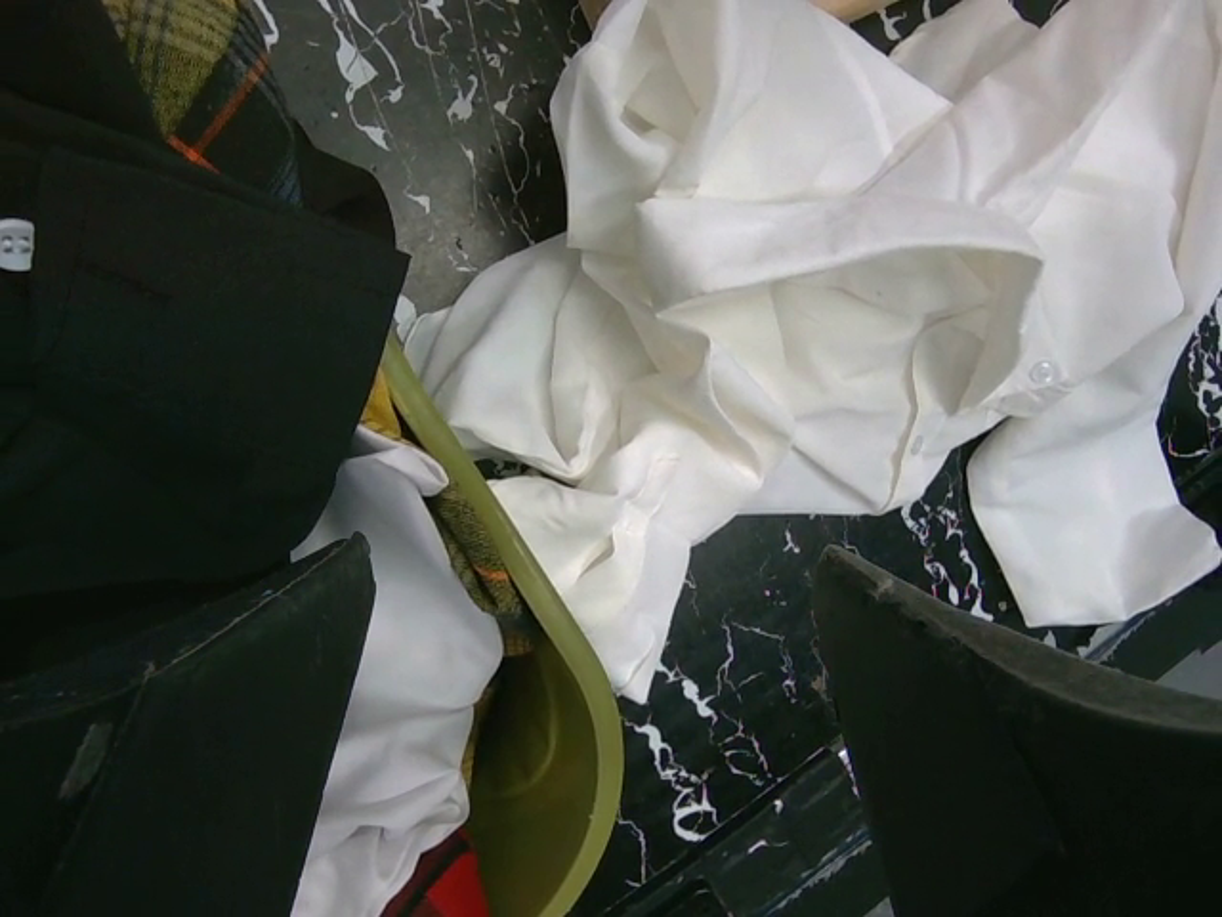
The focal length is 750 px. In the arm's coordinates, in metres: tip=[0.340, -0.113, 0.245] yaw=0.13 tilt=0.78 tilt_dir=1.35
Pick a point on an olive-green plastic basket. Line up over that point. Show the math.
Olive-green plastic basket: pixel (548, 753)
Going straight down, the gripper lands at: (463, 452)
Offset right in the picture ≈ 0.017 m
Offset up in the picture ≈ -0.099 m
Picture right, in the arm's axes = (cos(yaw), sin(yaw)) = (cos(0.13), sin(0.13)) = (0.992, 0.130)
Picture up, in the arm's axes = (-sin(yaw), cos(yaw)) = (-0.130, 0.992)
Move = offset right × picture right + offset up × picture up = 0.017 × (0.992, 0.130) + (-0.099) × (-0.130, 0.992) = (0.030, -0.096) m
New position = tip + move = (0.340, -0.113) + (0.030, -0.096) = (0.370, -0.209) m
Distance to move = √(0.030² + (-0.096)²) = 0.101 m
Already lined up (within 0.02 m)? 0.101 ≥ 0.02, so no
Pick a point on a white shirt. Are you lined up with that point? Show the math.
White shirt: pixel (842, 258)
Going straight down, the gripper lands at: (463, 452)
Offset right in the picture ≈ 0.127 m
Offset up in the picture ≈ 0.074 m
Picture right, in the arm's axes = (cos(yaw), sin(yaw)) = (cos(0.13), sin(0.13)) = (0.992, 0.130)
Picture up, in the arm's axes = (-sin(yaw), cos(yaw)) = (-0.130, 0.992)
Move = offset right × picture right + offset up × picture up = 0.127 × (0.992, 0.130) + 0.074 × (-0.130, 0.992) = (0.116, 0.090) m
New position = tip + move = (0.340, -0.113) + (0.116, 0.090) = (0.456, -0.023) m
Distance to move = √(0.116² + 0.090²) = 0.147 m
Lined up (within 0.02 m)? 0.147 ≥ 0.02, so no
